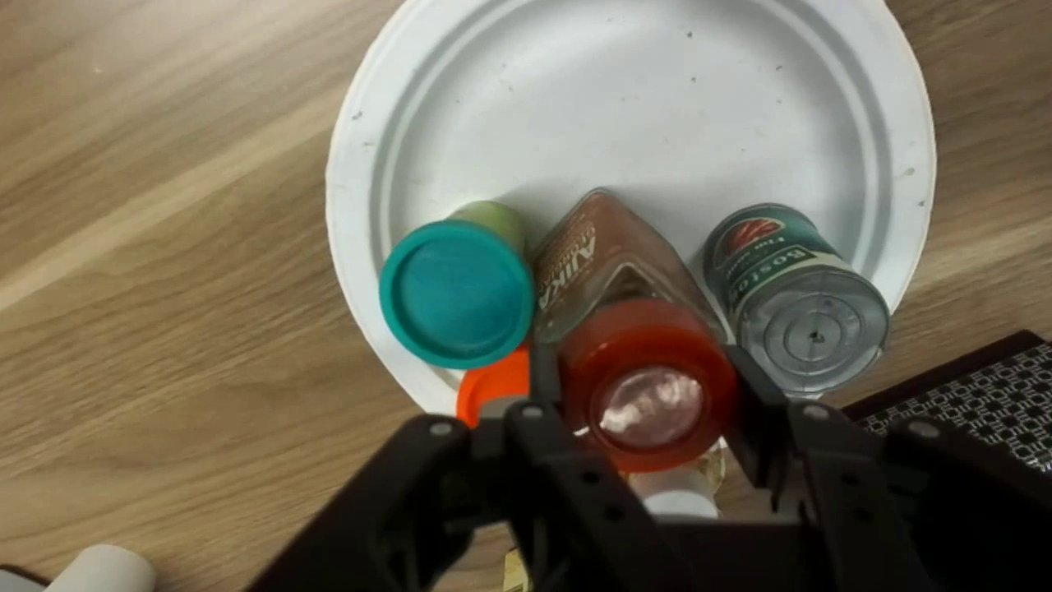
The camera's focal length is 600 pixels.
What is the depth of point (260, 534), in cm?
33.5
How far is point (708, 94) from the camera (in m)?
0.214
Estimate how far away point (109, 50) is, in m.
0.216
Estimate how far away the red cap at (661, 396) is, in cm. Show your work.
Actual size ≈ 4.4 cm
Endpoints: (578, 325), (714, 441)
Size in pixels = √((714 - 578)² + (441 - 325)²) = 179 px
Distance = focal length × actual size / size in pixels = 600 × 4.4 / 179 = 14.7 cm
